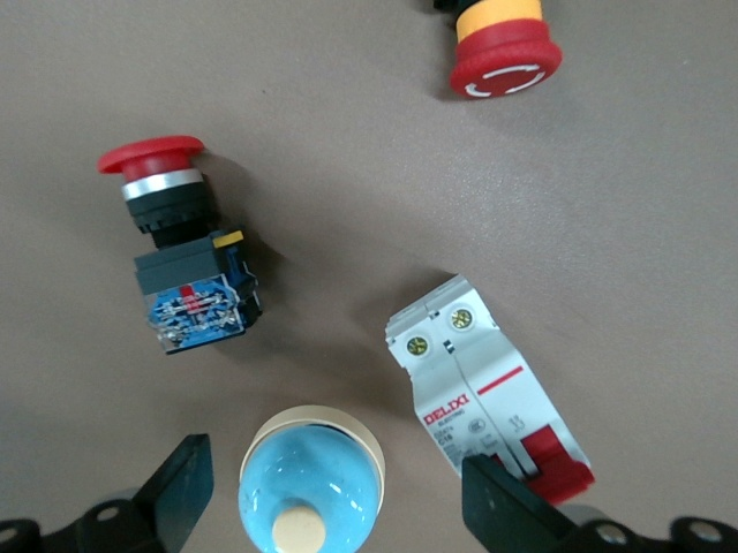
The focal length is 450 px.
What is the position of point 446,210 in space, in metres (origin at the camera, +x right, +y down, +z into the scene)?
(0.031, -0.028, 0.185)

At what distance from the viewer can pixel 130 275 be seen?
0.194 meters

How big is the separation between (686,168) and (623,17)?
0.210 ft

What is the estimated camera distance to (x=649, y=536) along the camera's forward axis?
92 mm

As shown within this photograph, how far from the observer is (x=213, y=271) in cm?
16.2

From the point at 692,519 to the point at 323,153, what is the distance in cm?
16.7

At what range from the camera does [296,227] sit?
0.617 ft

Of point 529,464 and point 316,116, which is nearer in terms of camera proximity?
point 529,464

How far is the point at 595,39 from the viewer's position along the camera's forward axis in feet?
0.562

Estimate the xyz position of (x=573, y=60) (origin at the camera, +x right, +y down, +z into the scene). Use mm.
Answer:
(79, -85, 173)

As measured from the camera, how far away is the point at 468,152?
180mm

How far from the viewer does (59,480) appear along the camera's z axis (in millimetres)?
211

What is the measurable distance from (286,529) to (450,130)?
0.545ft

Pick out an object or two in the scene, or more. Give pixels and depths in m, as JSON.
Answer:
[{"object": "red push button", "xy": [172, 247], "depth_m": 0.163}, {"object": "white circuit breaker", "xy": [491, 396], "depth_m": 0.130}]

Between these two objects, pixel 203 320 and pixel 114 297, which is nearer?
pixel 203 320

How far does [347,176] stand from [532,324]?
3.94 inches

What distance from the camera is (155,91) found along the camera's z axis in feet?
0.594

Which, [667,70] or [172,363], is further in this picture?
[172,363]
